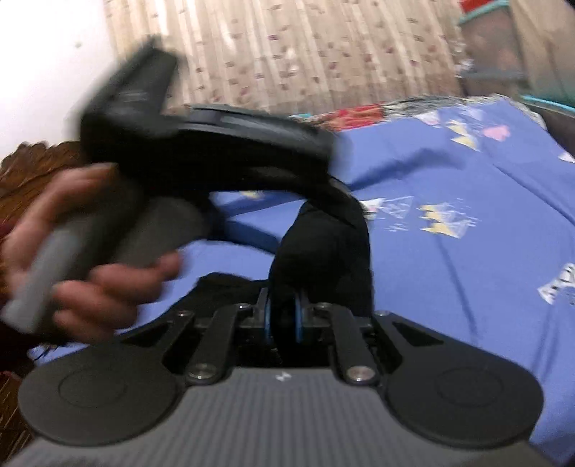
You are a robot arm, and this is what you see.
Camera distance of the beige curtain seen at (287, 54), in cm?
109.0
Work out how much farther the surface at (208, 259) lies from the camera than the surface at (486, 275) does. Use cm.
30.3
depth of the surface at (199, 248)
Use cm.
61.5
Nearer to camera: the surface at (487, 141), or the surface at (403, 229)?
surface at (403, 229)
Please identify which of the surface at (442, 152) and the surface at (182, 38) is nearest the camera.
surface at (442, 152)
